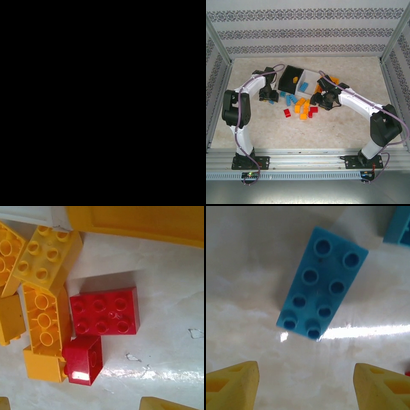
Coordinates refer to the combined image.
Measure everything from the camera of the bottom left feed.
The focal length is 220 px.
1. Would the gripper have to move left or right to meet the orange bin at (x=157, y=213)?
Relative to the gripper, the orange bin at (x=157, y=213) is on the right.
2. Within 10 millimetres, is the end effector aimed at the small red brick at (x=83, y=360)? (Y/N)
N
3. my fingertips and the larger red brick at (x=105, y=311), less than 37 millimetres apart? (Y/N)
N
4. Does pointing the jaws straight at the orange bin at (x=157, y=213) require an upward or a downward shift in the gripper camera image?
From the wrist cam's viewpoint, getting the tool on the orange bin at (x=157, y=213) means going up.
